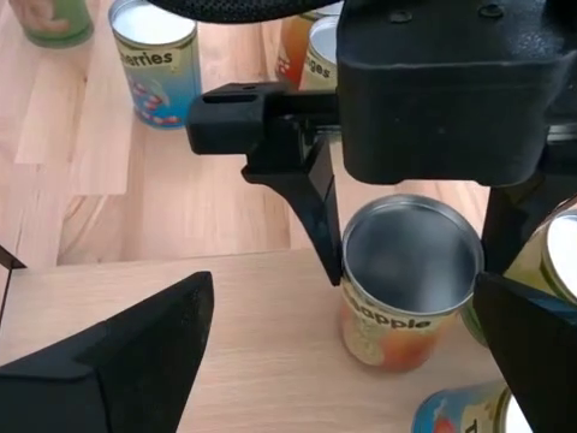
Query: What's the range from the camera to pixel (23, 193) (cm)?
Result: Estimated at 33.8 cm.
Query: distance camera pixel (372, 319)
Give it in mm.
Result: It's roughly 191 mm from the lens.
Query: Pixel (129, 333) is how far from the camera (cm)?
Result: The camera is 7.0 cm from pixel (129, 333).
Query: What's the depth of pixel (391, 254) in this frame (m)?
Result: 0.192 m.
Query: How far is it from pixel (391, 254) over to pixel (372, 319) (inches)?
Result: Best guess: 1.3 in.
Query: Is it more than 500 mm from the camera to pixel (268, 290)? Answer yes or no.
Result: no
